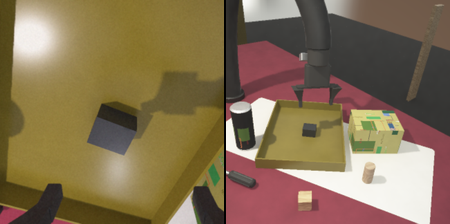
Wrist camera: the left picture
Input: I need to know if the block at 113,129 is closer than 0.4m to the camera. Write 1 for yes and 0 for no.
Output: 1
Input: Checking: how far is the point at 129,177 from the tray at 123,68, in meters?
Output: 0.145m
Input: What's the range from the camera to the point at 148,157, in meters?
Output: 0.245m
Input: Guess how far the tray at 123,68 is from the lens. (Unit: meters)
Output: 0.195m
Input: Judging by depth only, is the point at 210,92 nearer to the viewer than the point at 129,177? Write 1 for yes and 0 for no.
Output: 1
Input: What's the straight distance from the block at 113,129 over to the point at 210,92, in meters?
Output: 0.102m
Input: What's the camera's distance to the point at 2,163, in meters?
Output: 0.276m
